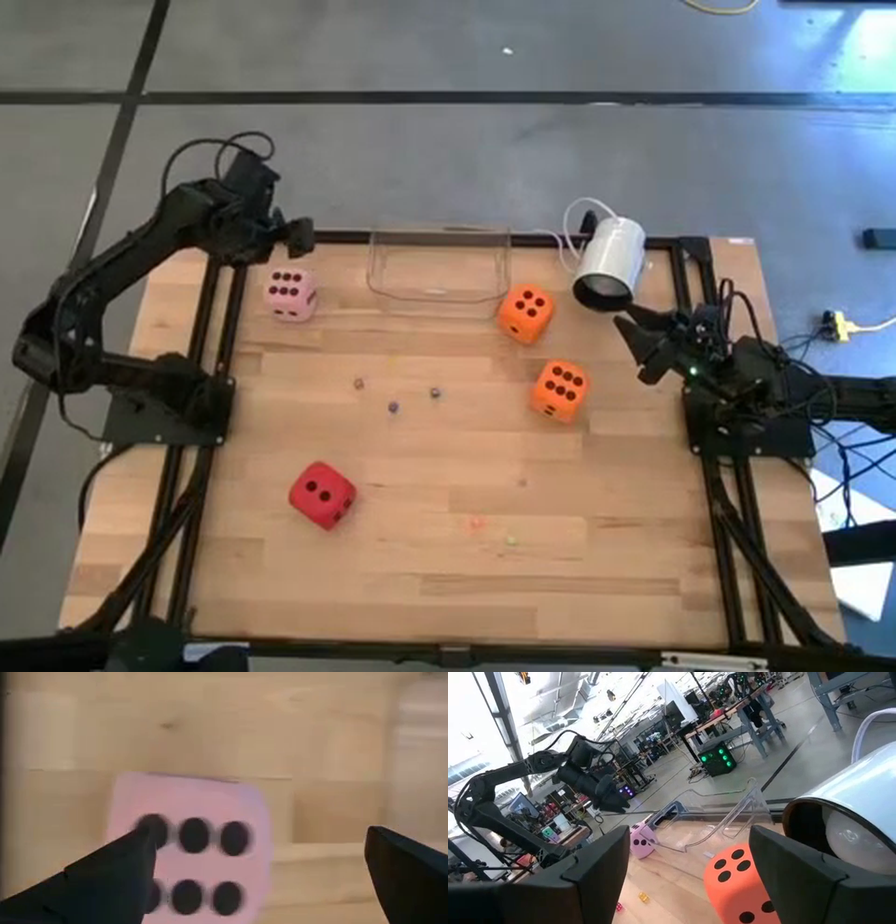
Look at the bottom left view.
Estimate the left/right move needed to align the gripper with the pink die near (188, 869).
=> left 3.4 cm
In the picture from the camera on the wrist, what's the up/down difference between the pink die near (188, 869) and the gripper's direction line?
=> down 8.7 cm
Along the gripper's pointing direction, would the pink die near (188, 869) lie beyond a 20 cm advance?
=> no
